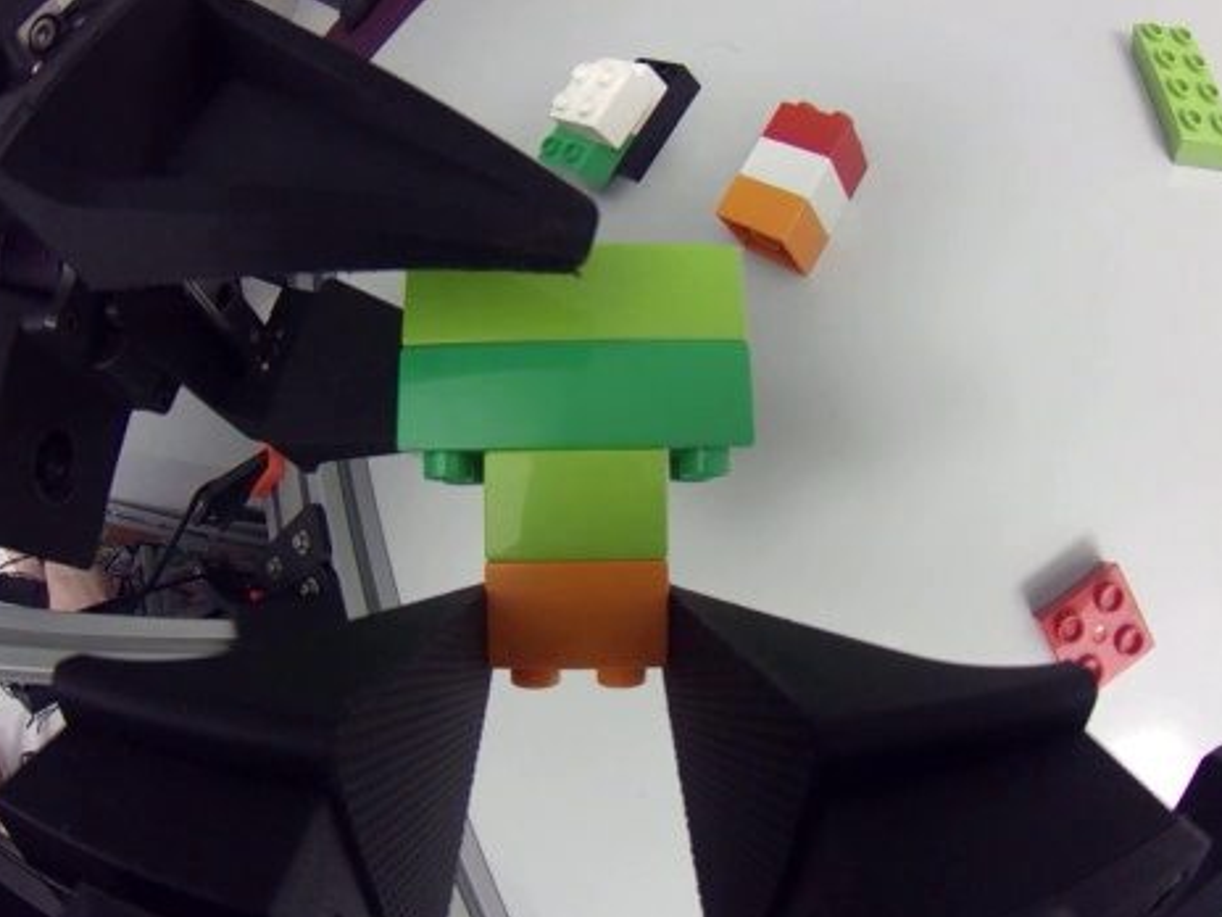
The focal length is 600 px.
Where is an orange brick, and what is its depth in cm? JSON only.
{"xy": [575, 612], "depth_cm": 9.9}
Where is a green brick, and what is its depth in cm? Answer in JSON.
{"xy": [651, 291], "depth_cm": 10.4}
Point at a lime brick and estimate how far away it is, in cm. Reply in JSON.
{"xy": [575, 501], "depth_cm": 10.1}
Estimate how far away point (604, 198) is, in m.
0.28
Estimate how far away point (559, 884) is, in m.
0.23
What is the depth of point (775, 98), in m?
0.23
